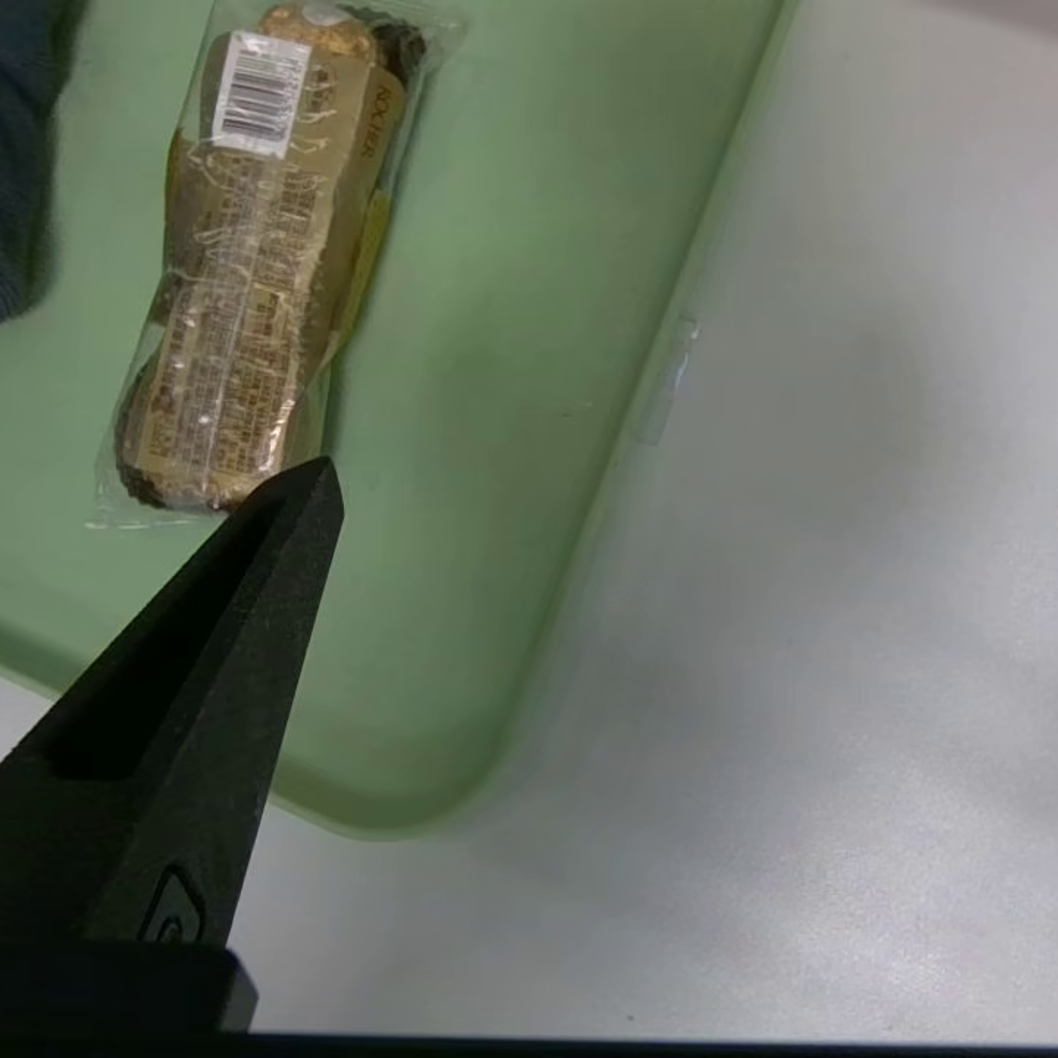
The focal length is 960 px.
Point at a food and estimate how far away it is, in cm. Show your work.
Location: (279, 171)
Endpoints: (166, 237), (364, 282)
Apparent span = √((364 − 166)² + (282 − 237)²) = 203 px
Real span ≈ 4.2 cm
Distance from the camera = focal length × real span / apparent span = 960 × 4.2 / 203 = 19.9 cm
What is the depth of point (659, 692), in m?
0.22
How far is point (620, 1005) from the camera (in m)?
0.22
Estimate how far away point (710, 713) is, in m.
0.22
